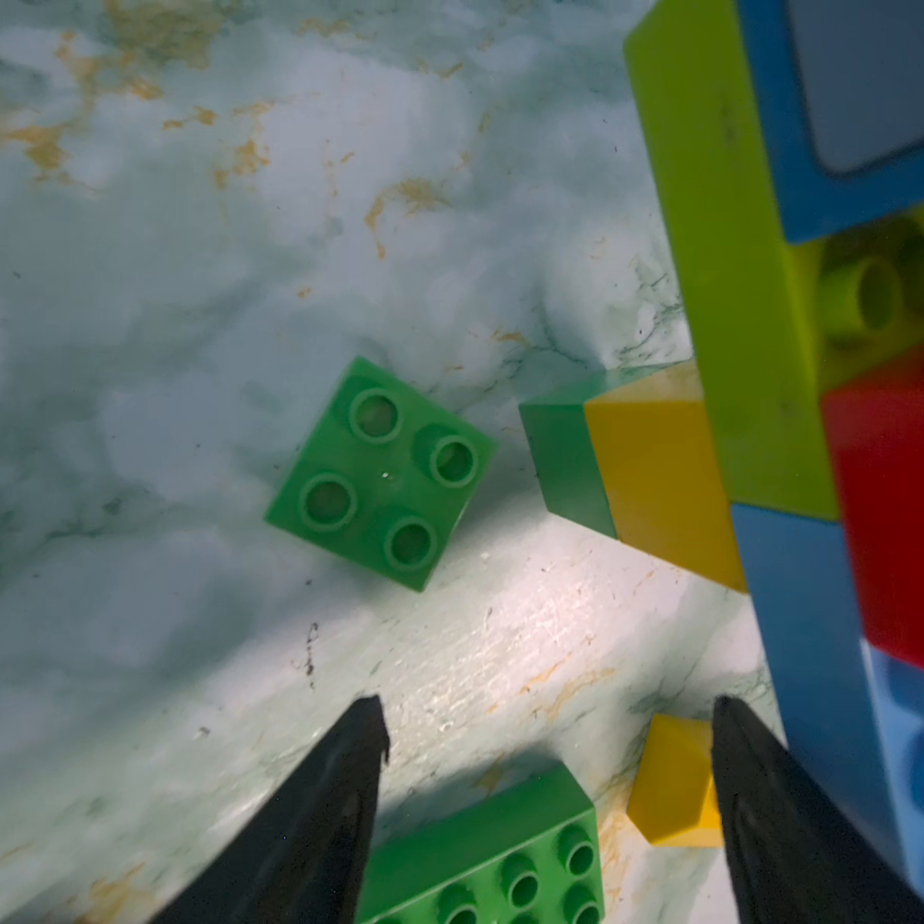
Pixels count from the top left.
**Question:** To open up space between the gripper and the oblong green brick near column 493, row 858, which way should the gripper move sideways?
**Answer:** right

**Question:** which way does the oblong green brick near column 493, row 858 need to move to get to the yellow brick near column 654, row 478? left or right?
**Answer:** right

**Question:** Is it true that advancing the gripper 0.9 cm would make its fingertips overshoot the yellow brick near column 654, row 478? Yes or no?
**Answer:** no

